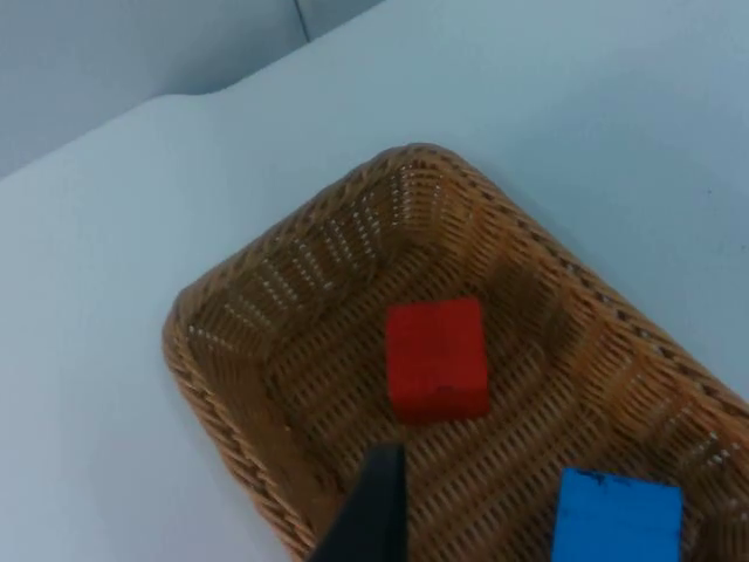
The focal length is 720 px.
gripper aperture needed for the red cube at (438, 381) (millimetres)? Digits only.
48

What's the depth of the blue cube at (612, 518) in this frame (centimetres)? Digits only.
30.6

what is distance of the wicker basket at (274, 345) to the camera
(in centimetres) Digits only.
42.0

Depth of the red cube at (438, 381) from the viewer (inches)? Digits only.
13.6

